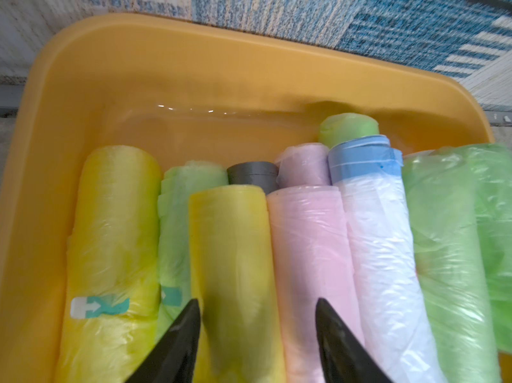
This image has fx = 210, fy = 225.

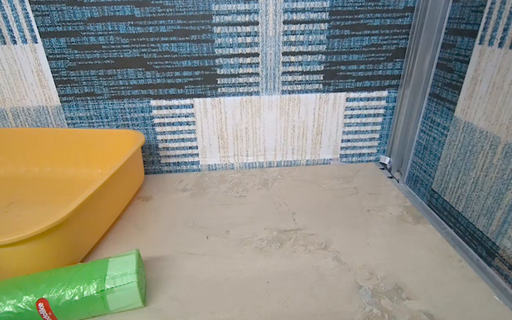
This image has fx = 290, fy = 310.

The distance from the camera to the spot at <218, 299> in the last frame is 261 mm.
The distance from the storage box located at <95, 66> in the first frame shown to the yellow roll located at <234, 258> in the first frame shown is 138 mm.
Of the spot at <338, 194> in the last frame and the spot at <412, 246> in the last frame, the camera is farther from the spot at <338, 194> in the last frame.
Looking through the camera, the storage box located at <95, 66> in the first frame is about 130 mm away.
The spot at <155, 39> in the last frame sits 442 mm from the camera.
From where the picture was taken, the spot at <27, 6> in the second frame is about 416 mm away.
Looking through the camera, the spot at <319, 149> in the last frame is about 519 mm away.
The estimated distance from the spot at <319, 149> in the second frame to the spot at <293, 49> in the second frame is 164 mm.
